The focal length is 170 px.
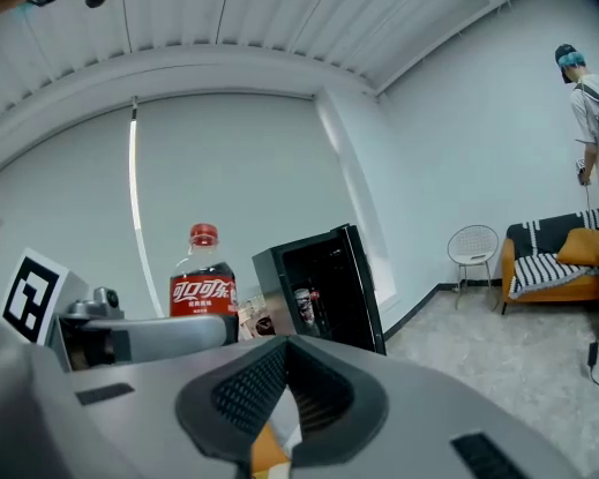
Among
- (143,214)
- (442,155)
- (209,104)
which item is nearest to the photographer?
(143,214)

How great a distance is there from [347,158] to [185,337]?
1797 millimetres

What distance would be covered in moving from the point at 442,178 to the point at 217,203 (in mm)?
2311

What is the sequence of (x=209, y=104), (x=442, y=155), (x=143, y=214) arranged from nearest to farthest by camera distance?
(x=143, y=214) < (x=209, y=104) < (x=442, y=155)

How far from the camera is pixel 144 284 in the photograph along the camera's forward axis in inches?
32.28

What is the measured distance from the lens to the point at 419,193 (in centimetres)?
193.6

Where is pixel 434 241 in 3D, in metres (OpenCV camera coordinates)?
(1.705, 0.003, 1.904)

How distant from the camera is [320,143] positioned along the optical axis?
160.1 centimetres

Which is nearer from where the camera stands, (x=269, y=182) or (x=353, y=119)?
(x=269, y=182)

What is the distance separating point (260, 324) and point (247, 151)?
1.291m

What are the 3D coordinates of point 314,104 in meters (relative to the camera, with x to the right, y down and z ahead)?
(0.175, -1.503, 1.693)

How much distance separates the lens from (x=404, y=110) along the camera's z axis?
175.1cm

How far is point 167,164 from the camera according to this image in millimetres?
991

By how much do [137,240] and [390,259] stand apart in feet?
6.377

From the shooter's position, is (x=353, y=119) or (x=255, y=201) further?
(x=353, y=119)

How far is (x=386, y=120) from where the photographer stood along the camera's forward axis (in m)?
1.930

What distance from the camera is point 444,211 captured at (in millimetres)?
1724

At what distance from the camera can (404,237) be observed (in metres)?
1.627

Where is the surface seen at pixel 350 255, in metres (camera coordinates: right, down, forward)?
(0.233, 0.072, 0.780)

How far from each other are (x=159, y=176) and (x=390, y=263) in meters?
1.948

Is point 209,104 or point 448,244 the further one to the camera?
point 448,244

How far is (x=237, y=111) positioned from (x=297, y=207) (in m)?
1.000

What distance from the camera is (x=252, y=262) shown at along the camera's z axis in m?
1.138
